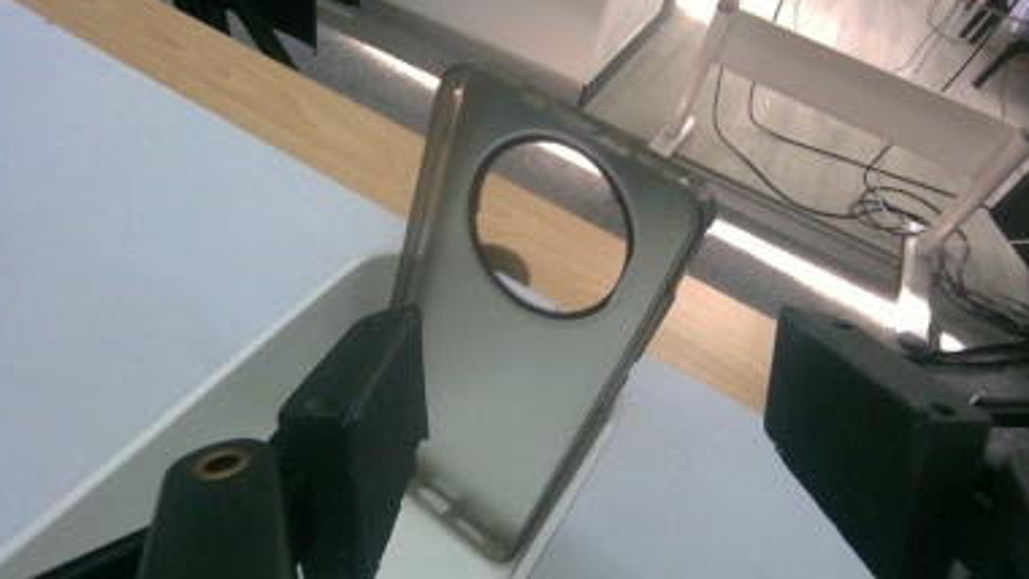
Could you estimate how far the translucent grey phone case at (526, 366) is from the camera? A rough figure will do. Roughly 18 cm.
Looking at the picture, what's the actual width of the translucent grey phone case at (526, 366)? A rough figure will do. Close to 8 cm.
